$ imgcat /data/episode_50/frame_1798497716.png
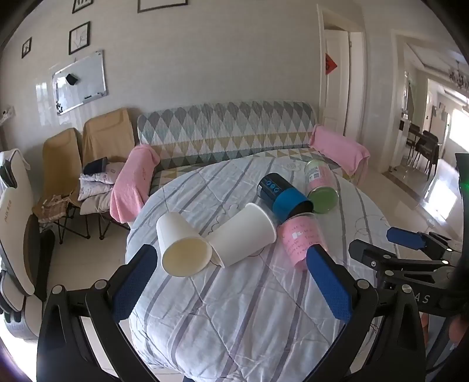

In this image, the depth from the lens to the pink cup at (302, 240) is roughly 8.9 in.
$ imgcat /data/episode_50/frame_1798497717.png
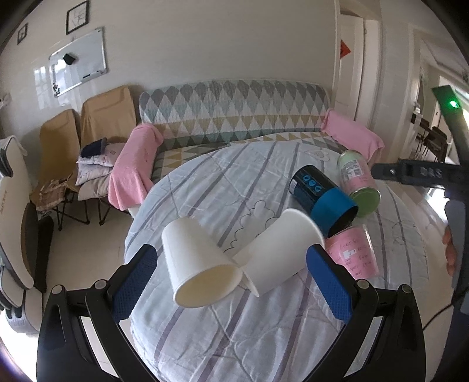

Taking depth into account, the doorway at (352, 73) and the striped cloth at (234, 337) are 118.3 in apart.
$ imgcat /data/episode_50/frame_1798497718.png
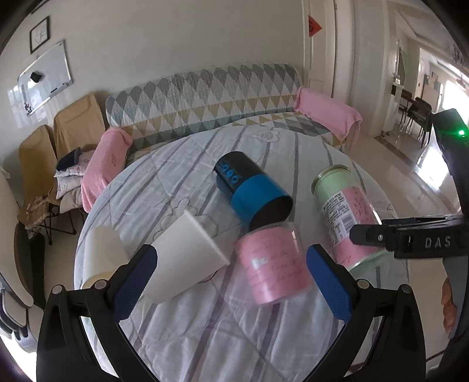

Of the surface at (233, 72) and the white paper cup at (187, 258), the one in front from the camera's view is the white paper cup at (187, 258).
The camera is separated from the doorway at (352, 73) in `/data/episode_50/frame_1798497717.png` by 67.6 in.
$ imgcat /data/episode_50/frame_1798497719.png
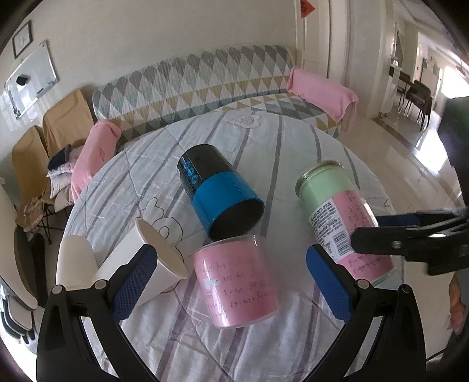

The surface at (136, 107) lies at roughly 38.7 in from the camera.
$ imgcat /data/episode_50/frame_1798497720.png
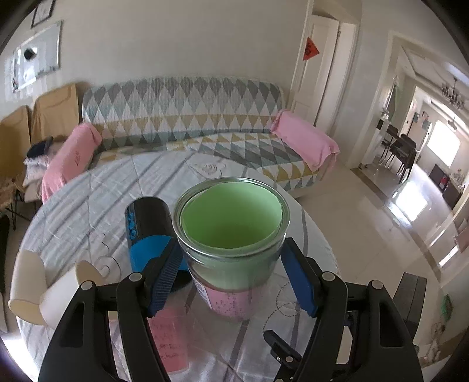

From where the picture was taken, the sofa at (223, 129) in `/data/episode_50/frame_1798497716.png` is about 52.7 in away.
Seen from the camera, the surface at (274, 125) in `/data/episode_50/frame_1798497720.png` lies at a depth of 56.0 in.
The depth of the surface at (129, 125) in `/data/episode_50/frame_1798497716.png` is 47.0 in.
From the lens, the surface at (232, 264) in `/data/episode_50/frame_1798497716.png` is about 10.0 in away.
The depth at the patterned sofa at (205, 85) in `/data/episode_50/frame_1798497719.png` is 42.4 in.
